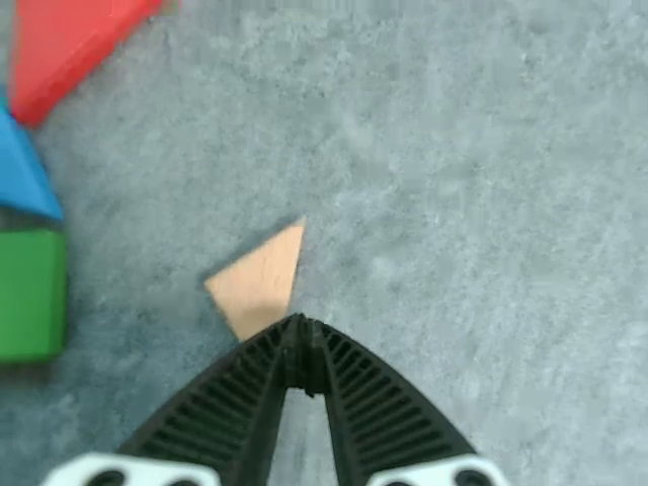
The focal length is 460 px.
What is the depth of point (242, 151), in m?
0.144
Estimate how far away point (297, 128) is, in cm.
14.6
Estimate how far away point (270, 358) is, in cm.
10.6
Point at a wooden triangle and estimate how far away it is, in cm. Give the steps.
Location: (261, 278)
Opposite edges: (252, 250), (289, 306)
Size in pixels = sqrt((289 - 252)^2 + (306 - 250)^2) = 67 px
Physical size: about 1.9 cm
Distance from the camera = focal length * physical size / size in pixels = 460 * 1.9 / 67 = 13.0 cm
